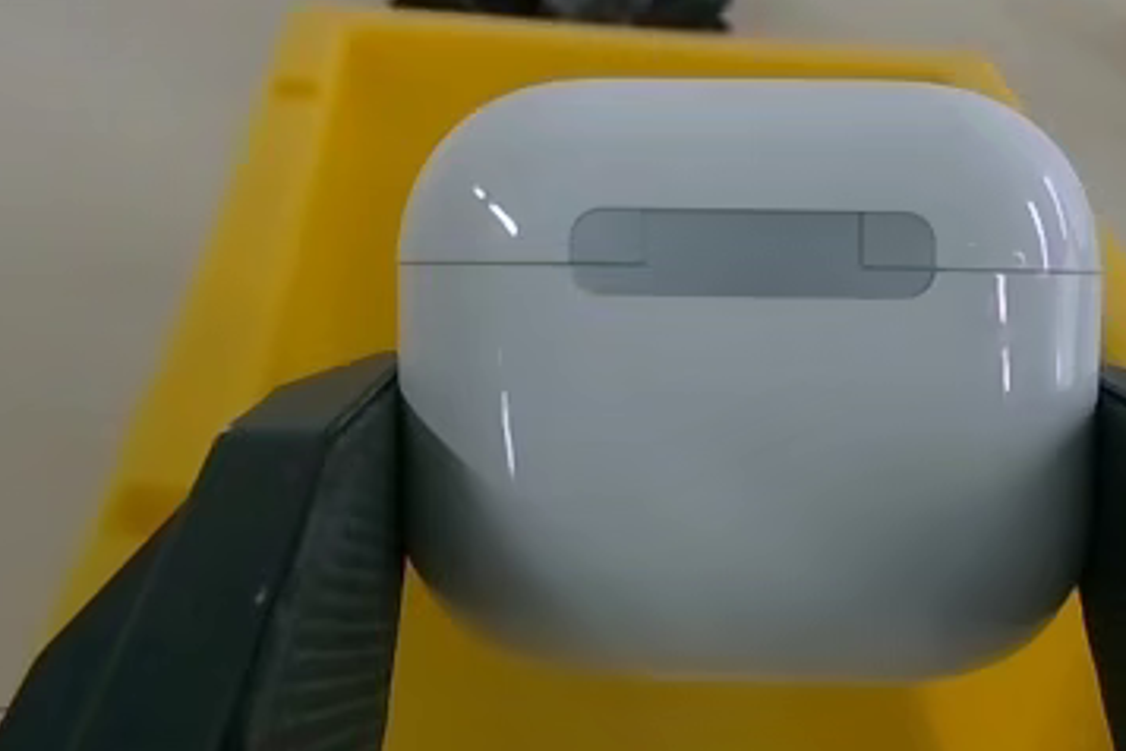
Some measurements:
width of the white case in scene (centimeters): 5
